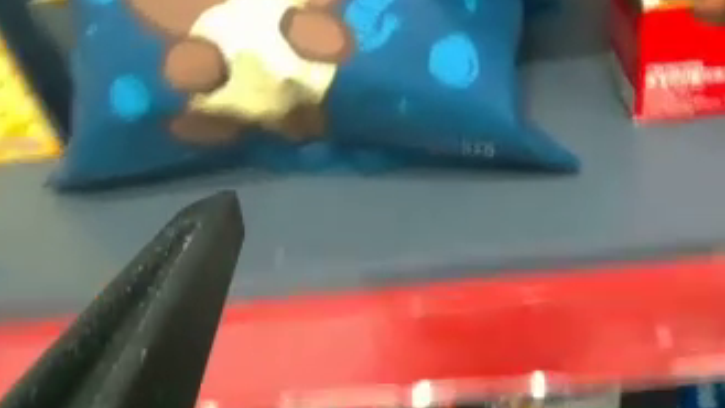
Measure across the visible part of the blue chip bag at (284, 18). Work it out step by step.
Real size: about 14.6 cm
Edge pixels: (81, 20), (522, 17)
Size in pixels = sqrt((522 - 81)^2 + (20 - 17)^2) = 441 px
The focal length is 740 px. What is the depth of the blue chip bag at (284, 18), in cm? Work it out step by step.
Distance from the camera = focal length * real size / size in pixels = 740 * 14.6 / 441 = 24.5 cm
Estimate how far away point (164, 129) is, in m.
0.250
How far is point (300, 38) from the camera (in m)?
0.228
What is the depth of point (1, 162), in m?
0.305
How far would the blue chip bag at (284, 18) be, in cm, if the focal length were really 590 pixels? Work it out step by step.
Distance from the camera = focal length * real size / size in pixels = 590 * 14.6 / 441 = 19.5 cm
